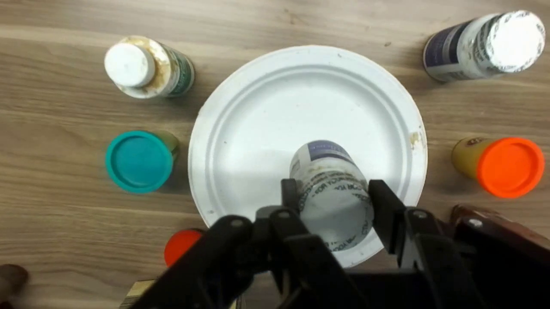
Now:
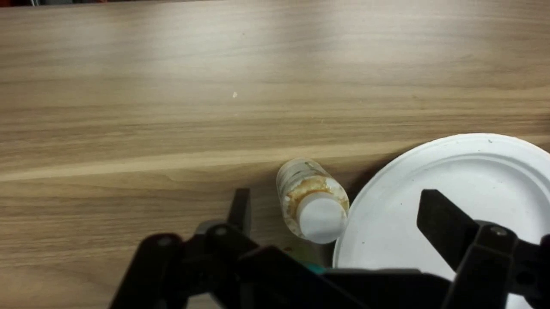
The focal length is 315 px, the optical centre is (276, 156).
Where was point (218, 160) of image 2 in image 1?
[98, 42]
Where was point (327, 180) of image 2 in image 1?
[151, 41]
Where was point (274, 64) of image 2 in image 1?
out of view
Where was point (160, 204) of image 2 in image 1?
[40, 75]
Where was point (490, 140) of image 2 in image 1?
[339, 55]
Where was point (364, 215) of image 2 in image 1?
[220, 110]
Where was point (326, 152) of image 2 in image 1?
[199, 50]
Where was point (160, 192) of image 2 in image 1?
[41, 64]
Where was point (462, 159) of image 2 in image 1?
[317, 72]
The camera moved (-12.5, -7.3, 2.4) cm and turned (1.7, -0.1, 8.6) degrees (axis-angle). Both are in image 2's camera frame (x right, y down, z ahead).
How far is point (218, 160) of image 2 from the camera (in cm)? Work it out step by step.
In image 1: (98, 42)
Lens distortion: small
With the camera's turn undone = (98, 42) rotated by (-1.7, 0.1, -8.6) degrees = (86, 80)
Shift in x = 86 - 218 = -132 px
Pixels from centre = 86 - 276 = -190 px
Depth = (focal length * move right - pixels from centre * move ahead) / shift = (315 * (-12.5) - (-190) * 2.4) / (-132) = (-3937.5 - (-456)) / (-132) = -3481.5 / (-132) = 26.4 cm
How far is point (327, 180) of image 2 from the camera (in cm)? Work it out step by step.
In image 1: (151, 41)
Lens distortion: small
With the camera's turn undone = (151, 41) rotated by (-1.7, 0.1, -8.6) degrees = (138, 71)
Shift in x = 138 - 327 = -189 px
Pixels from centre = 138 - 276 = -138 px
Depth = (focal length * move right - pixels from centre * move ahead) / shift = (315 * (-12.5) - (-138) * 2.4) / (-189) = (-3937.5 - (-331.2)) / (-189) = -3606.3 / (-189) = 19.1 cm
